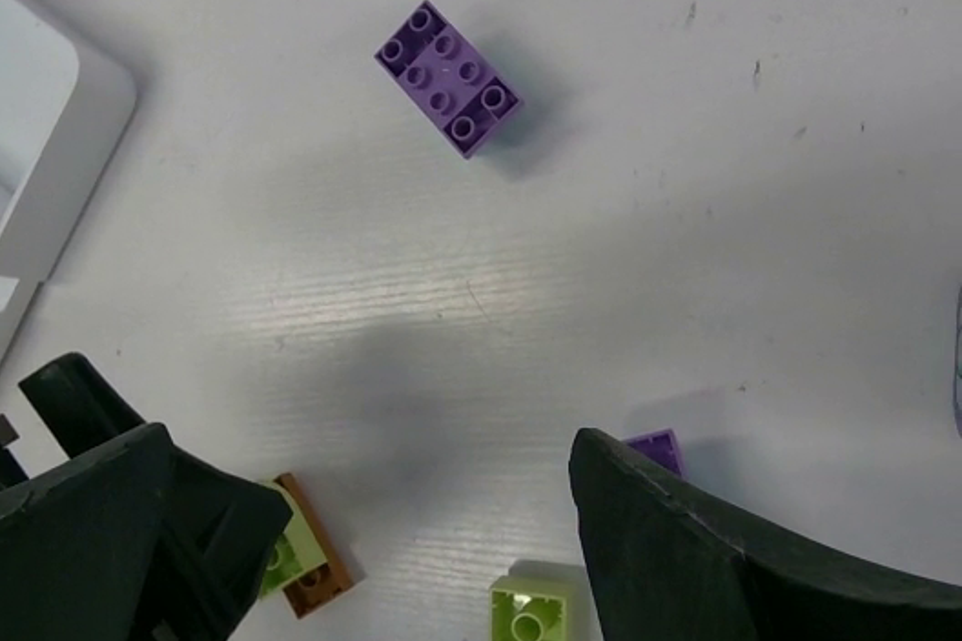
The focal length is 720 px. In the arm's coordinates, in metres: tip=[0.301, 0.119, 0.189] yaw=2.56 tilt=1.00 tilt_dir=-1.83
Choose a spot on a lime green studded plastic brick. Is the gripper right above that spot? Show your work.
Lime green studded plastic brick: at (531, 609)
Spot straight below the gripper: (565, 418)
Error right in the picture ≈ -0.009 m
Error up in the picture ≈ -0.077 m
Picture right, in the arm's axes = (cos(yaw), sin(yaw)) = (cos(2.56), sin(2.56)) = (-0.836, 0.549)
Picture up, in the arm's axes = (-sin(yaw), cos(yaw)) = (-0.549, -0.836)
Move = error right · picture right + error up · picture up = -0.009 · (-0.836, 0.549) + (-0.077) · (-0.549, -0.836) = (0.050, 0.059) m
Goal = tip + move = (0.301, 0.119) + (0.050, 0.059) = (0.351, 0.178) m
Distance to move = √(0.050² + 0.059²) = 0.077 m
Lined up (within 0.02 m)? 0.077 ≥ 0.02, so no
